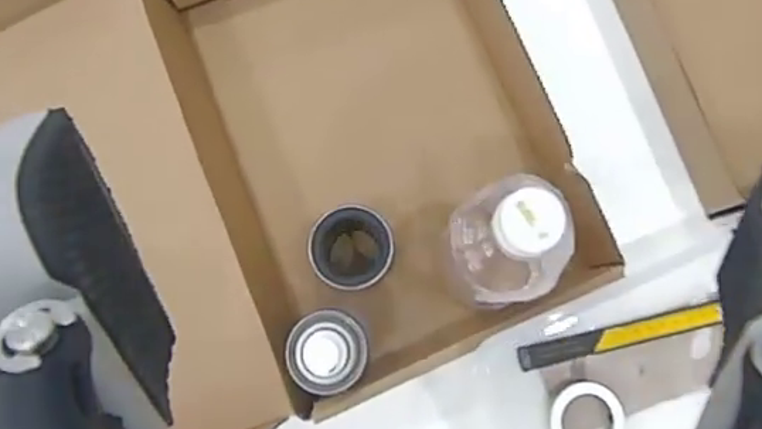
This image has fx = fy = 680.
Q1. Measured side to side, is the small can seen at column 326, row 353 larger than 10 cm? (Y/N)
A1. N

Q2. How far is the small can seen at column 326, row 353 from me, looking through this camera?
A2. around 35.6 cm

